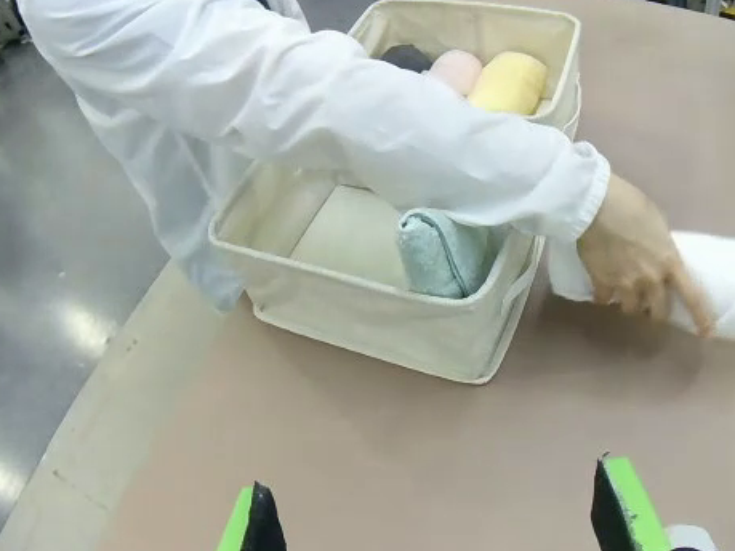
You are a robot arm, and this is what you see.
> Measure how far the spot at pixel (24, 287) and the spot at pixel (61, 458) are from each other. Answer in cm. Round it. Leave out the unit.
89
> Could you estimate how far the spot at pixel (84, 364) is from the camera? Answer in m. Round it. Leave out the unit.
1.80
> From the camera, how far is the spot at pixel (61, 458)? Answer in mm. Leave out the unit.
1573
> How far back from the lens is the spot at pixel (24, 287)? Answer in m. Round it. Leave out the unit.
2.12
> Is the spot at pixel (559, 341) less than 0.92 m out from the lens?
yes
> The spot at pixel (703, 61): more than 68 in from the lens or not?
no
